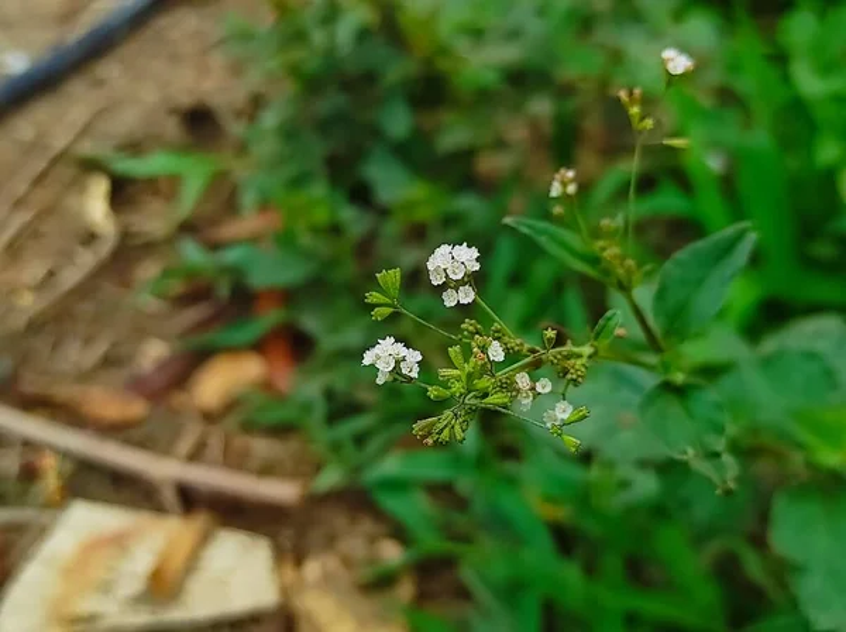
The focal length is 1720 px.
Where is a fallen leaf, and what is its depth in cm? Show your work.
Position in the image: (92, 402)
Opposite edges: (17, 385), (148, 414)
Apparent size = sqrt((148 - 17)^2 + (414 - 385)^2) = 134 px
True size ≈ 4.5 cm
Depth = focal length * true size / apparent size = 1720 * 4.5 / 134 = 57.8 cm
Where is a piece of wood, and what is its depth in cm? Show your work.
Position in the image: (179, 555)
Opposite edges: (155, 597), (205, 512)
Apparent size = sqrt((205 - 155)^2 + (597 - 512)^2) = 99 px
True size ≈ 3.0 cm
Depth = focal length * true size / apparent size = 1720 * 3.0 / 99 = 52.1 cm
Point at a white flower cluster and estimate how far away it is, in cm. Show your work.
Position in the image: (454, 271)
Opposite edges: (450, 244), (457, 304)
Apparent size = sqrt((457 - 450)^2 + (304 - 244)^2) = 60 px
True size ≈ 1.2 cm
Depth = focal length * true size / apparent size = 1720 * 1.2 / 60 = 34.4 cm
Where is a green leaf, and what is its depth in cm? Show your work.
Position in the image: (169, 167)
Opposite edges: (96, 158), (213, 179)
Apparent size = sqrt((213 - 96)^2 + (179 - 158)^2) = 119 px
True size ≈ 4.2 cm
Depth = focal length * true size / apparent size = 1720 * 4.2 / 119 = 60.7 cm
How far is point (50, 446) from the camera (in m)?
0.555
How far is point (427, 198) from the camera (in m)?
0.557
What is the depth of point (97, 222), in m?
0.620
